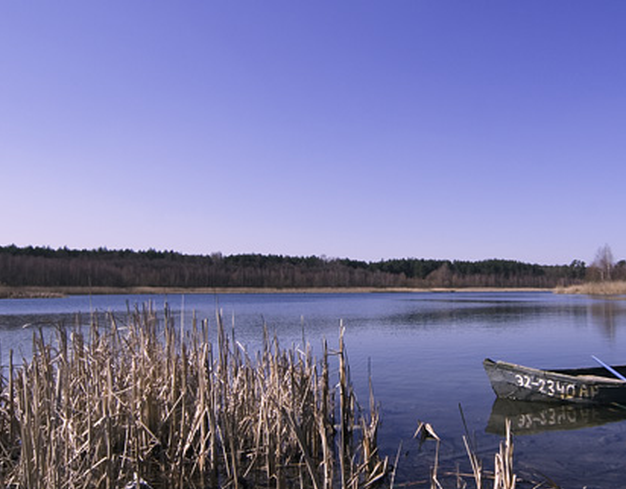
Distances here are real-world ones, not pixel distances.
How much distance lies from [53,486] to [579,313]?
44.8 m

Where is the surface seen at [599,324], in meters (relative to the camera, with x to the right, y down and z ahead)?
(17.83, 4.99, 32.03)

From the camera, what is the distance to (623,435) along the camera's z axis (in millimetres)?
9172

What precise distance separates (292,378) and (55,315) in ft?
109

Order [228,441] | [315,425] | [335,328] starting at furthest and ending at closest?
[335,328]
[315,425]
[228,441]

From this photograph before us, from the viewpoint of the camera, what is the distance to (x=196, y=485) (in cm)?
596

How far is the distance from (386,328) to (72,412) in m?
25.5

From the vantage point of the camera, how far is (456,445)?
8.34 meters

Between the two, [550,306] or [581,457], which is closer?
[581,457]

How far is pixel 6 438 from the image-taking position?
598cm

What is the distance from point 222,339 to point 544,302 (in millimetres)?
61923

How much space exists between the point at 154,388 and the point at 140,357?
458 millimetres

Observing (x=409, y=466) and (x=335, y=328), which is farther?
(x=335, y=328)

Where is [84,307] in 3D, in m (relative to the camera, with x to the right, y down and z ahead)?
(-19.29, 5.46, 46.31)

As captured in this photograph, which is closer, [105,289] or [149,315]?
[149,315]

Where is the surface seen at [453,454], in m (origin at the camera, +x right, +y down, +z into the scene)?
(2.11, 3.17, 7.76)

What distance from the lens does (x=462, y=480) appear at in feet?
20.7

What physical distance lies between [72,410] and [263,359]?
9.28 feet

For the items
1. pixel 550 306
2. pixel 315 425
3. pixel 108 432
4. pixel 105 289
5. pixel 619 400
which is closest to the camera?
pixel 108 432

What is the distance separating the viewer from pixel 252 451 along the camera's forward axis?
6.54 metres

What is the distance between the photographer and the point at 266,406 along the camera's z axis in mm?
6350

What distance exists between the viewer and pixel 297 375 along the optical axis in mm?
7478

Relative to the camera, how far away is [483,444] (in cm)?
854
